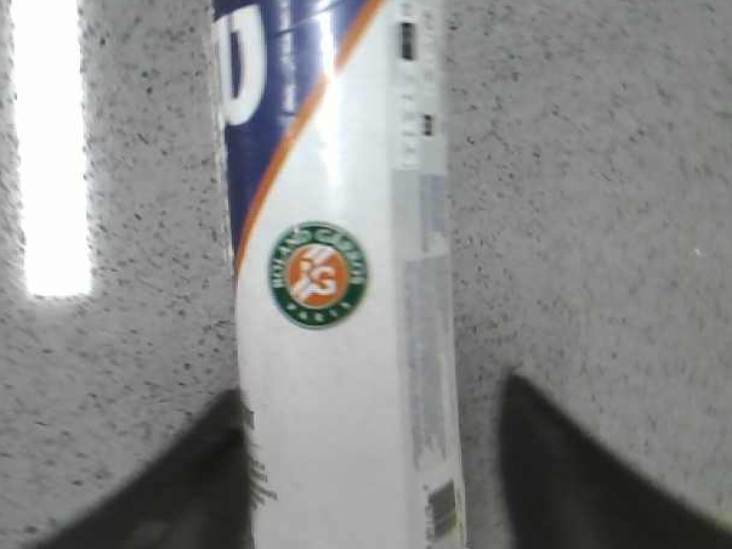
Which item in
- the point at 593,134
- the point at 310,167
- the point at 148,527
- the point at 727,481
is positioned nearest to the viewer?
the point at 148,527

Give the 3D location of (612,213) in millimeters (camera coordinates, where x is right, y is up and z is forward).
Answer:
(114, 28, 278)

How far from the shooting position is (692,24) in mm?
279

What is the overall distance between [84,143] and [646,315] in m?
0.255

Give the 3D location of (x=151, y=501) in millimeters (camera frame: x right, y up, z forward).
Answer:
(-27, -28, 76)

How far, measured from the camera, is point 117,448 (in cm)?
22.4

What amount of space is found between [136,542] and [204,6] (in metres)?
0.196

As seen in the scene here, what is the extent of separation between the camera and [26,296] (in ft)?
0.683

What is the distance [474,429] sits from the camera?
26.9cm

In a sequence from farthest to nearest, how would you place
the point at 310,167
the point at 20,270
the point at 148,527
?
the point at 20,270 → the point at 310,167 → the point at 148,527

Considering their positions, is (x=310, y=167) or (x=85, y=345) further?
(x=85, y=345)

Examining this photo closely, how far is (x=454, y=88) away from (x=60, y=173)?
0.504 ft

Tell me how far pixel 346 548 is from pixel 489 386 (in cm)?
18.0

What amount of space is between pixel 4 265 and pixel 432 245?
0.548 feet

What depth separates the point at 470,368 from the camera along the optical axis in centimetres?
26.5

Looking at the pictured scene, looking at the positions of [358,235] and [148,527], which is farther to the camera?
[358,235]

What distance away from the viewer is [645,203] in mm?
283

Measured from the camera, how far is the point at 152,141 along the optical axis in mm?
214

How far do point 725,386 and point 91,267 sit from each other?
30.3cm

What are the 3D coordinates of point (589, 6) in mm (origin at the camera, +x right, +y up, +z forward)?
(97, 117, 262)

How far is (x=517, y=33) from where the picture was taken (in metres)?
0.253

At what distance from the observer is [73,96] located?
0.205 metres
